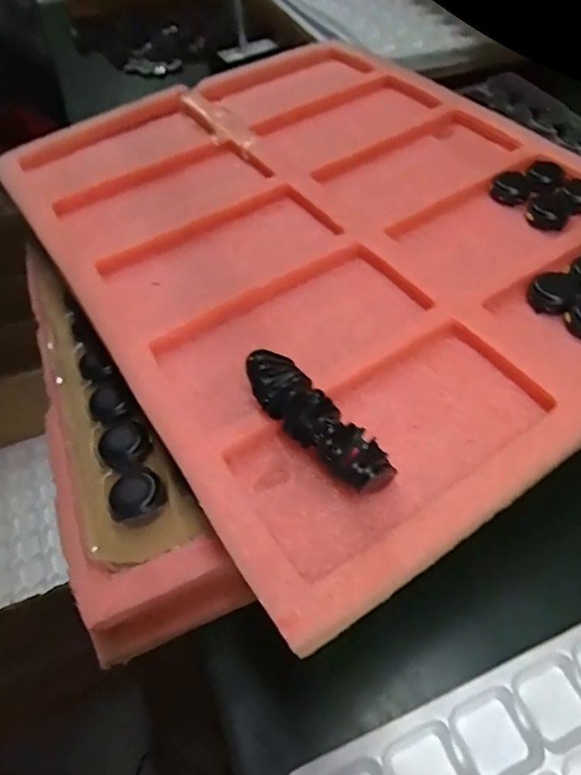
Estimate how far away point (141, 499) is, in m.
0.30
